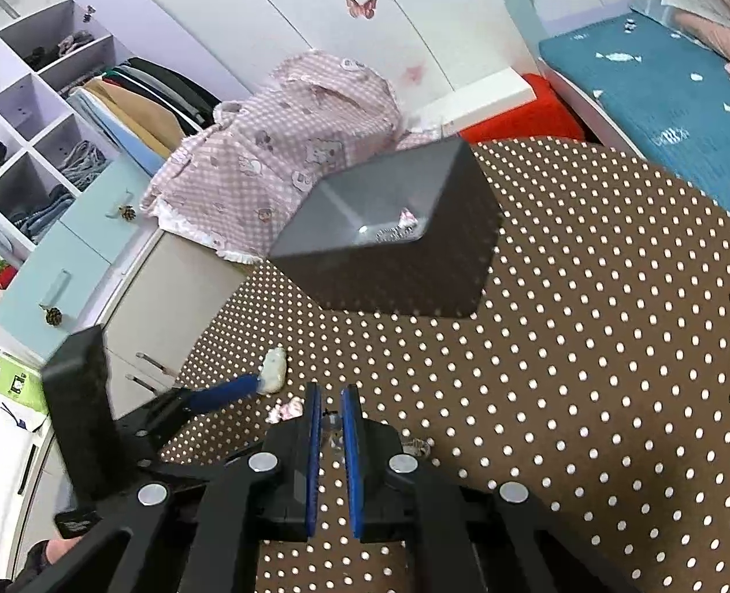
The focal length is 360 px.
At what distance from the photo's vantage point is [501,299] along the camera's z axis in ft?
0.658

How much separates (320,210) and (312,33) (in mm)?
1294

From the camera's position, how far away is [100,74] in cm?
106.0

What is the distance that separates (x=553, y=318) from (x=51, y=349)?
1.081 meters

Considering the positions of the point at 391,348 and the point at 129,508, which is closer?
the point at 129,508

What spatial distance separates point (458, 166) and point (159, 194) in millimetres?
1127

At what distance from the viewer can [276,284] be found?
37.9cm

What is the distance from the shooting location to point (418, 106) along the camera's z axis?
134.4cm

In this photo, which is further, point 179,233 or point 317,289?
point 179,233

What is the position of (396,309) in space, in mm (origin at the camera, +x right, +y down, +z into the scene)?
(21, 9, 239)

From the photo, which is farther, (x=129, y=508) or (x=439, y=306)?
(x=439, y=306)

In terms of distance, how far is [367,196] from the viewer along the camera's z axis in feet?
0.955

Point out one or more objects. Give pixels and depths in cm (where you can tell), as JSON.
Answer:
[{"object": "white cubby shelf", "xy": [40, 137]}, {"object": "thin chain", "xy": [330, 427]}, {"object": "box", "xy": [388, 253], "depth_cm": 18.6}, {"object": "pink checked garment", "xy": [271, 160], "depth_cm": 81.3}]

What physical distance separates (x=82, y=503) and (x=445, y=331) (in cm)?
23.6

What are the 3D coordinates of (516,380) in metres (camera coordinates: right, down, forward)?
(0.077, 0.041, 0.165)

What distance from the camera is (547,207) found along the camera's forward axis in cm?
21.8

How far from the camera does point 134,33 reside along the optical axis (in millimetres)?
993

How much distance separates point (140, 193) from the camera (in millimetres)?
1017
